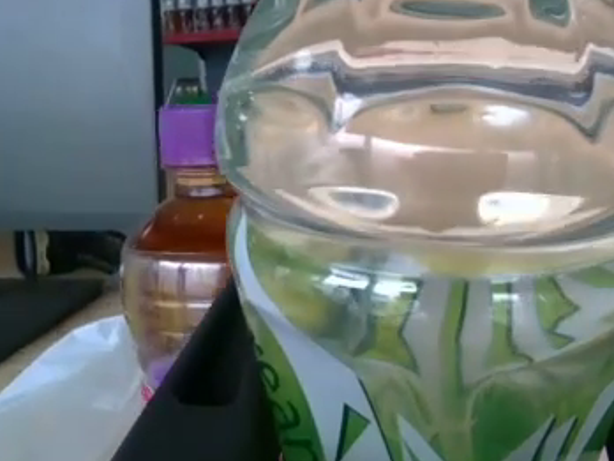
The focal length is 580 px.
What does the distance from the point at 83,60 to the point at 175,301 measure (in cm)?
45.0

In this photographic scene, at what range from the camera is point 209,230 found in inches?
7.25

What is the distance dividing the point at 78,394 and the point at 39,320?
1.515 feet

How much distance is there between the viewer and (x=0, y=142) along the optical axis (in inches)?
23.53

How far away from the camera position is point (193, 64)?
2.113 m

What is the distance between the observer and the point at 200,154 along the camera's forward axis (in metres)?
0.186

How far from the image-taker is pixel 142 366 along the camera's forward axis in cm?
19.3

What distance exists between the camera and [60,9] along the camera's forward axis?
22.37 inches

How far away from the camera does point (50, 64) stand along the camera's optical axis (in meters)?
0.576

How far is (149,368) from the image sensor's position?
0.191 m

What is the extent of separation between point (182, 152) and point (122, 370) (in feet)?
0.328

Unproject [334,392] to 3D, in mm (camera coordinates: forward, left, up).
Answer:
(79, -4, -22)

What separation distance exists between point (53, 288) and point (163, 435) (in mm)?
706

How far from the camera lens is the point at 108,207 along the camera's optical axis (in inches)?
22.15

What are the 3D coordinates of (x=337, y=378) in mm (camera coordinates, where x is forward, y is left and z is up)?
(78, -4, -20)

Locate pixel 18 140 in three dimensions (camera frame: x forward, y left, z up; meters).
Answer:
(0.591, 0.267, 0.084)
